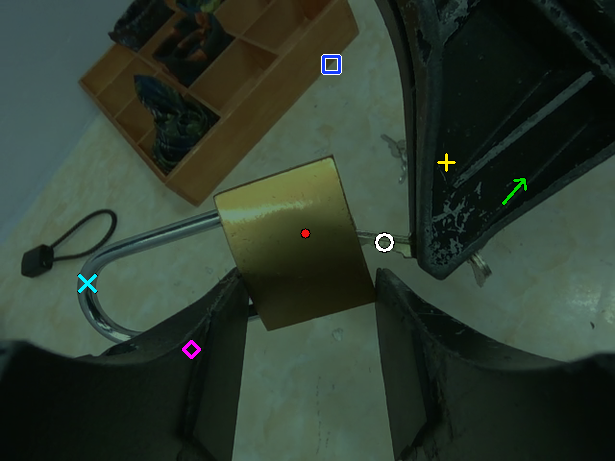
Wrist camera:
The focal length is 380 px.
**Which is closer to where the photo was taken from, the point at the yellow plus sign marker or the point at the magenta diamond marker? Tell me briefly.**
The closer one is the point at the magenta diamond marker.

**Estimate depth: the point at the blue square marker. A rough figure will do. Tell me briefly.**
Looks like 0.40m.

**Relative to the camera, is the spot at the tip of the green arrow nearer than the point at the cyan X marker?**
yes

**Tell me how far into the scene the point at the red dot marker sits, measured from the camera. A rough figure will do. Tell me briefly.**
Maybe 0.13m.

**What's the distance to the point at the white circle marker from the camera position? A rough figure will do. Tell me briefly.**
0.14m or so.

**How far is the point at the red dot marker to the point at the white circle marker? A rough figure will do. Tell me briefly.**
approx 0.03m

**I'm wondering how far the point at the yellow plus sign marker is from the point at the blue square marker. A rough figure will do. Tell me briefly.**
Straight line: 0.32m.

